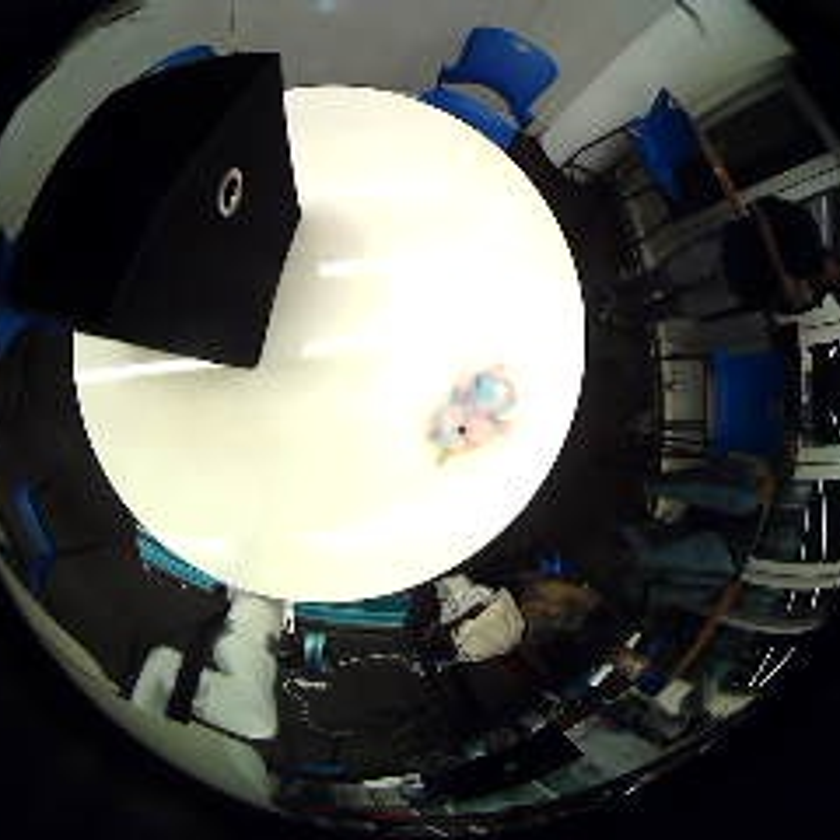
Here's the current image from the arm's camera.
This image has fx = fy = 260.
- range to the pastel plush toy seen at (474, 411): 0.378 metres
